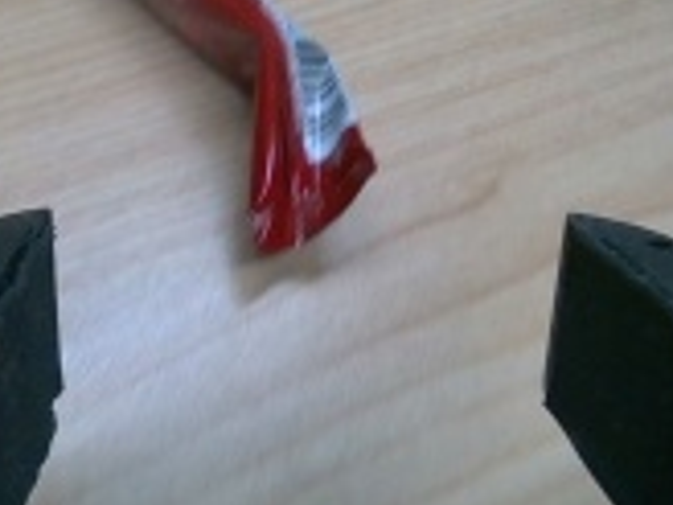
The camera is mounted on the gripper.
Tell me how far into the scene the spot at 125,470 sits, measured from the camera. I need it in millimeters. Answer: about 121 mm
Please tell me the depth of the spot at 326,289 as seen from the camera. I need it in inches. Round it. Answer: about 6 in
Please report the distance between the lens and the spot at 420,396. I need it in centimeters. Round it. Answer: about 14 cm
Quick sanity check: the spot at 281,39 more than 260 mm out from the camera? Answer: no
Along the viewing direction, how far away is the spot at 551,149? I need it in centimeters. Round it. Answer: about 17 cm
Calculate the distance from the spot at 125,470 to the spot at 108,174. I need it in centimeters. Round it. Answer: about 5 cm
